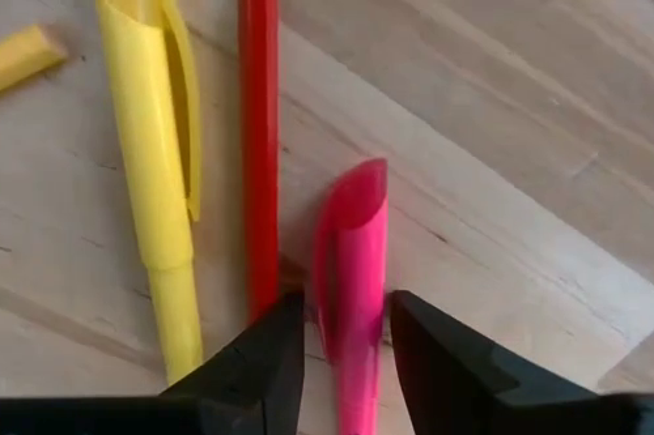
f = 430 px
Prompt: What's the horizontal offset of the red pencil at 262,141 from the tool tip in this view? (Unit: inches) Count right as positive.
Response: -0.8

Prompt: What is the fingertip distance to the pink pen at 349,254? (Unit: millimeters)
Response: 22

